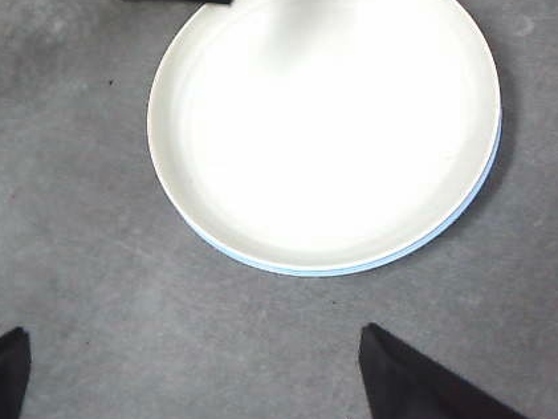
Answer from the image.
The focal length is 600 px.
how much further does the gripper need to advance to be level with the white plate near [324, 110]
0.272 m

